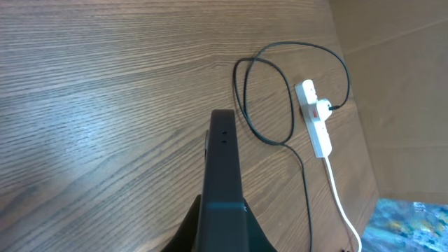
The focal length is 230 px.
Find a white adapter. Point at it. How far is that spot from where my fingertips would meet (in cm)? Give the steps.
Where the fingertips would meet: pixel (222, 206), depth ≈ 9.5 cm
White adapter: pixel (315, 107), depth ≈ 55.3 cm
Ahead = object depth − fingertip depth = 55.3 − 9.5 = 45.8 cm
Right of the fingertips ≈ 22.2 cm
Down from the fingertips ≈ -8.0 cm
Total distance = √(ahead² + right² + down²) = √(45.8² + 22.2² + (-8.0)²) = 51.5 cm
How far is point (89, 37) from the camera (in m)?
0.28
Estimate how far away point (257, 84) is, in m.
0.48
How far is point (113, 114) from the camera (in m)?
0.28
